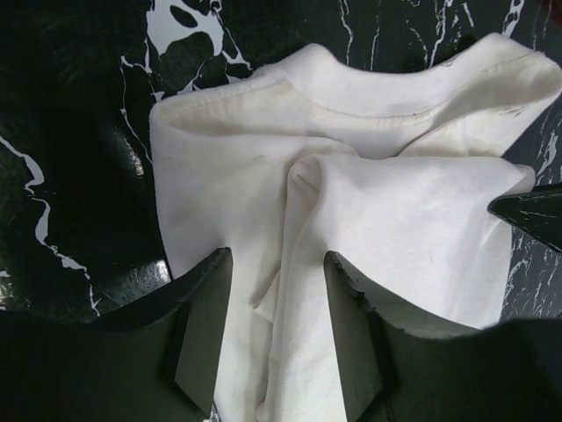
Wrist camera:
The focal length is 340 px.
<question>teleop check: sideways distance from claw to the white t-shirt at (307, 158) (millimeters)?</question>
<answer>Approximately 13 millimeters to the right.</answer>
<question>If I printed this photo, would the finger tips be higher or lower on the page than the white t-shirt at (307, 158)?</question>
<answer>The finger tips are lower in the photo.</answer>
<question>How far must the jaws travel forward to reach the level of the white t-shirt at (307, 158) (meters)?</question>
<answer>About 0.032 meters, forward only.</answer>
